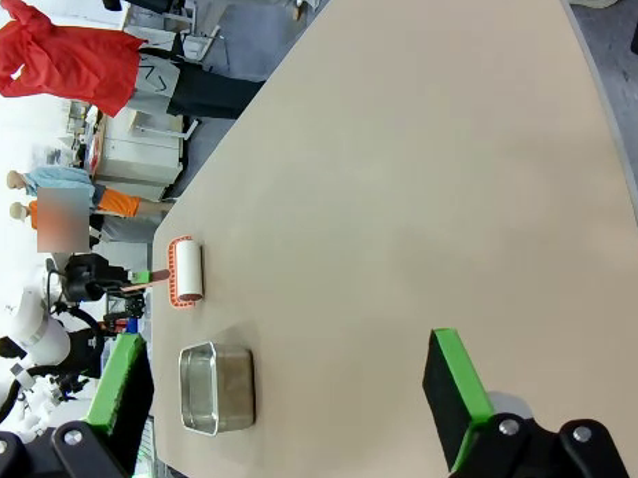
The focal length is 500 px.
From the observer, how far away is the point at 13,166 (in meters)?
4.122

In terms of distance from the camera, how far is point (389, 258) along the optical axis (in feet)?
1.348

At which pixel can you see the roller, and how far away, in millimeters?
(186,272), 845 millimeters

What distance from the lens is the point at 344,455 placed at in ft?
1.438

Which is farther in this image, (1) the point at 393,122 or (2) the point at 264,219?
(2) the point at 264,219

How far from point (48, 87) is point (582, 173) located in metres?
2.243

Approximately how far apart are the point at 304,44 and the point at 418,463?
48.1 cm

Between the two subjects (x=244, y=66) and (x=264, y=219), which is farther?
(x=244, y=66)

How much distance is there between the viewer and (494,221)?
1.036 ft

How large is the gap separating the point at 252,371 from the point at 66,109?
4913mm

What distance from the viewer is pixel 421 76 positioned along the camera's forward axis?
39.0 centimetres

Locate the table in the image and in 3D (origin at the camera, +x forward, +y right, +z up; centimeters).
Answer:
(433,151), at (37.3, 8.9, 6.7)

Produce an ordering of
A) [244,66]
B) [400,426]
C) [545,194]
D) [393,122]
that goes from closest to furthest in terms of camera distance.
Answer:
[545,194], [400,426], [393,122], [244,66]

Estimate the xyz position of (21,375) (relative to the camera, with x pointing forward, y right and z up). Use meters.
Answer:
(0.818, -0.573, -0.273)

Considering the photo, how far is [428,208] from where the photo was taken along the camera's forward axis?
374mm

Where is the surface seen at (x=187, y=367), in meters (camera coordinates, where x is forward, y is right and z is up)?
(0.742, -0.204, -0.203)

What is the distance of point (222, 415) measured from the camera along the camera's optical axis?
584mm

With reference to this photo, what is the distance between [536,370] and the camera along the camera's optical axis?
0.275 meters

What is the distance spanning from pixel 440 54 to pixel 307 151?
0.222m
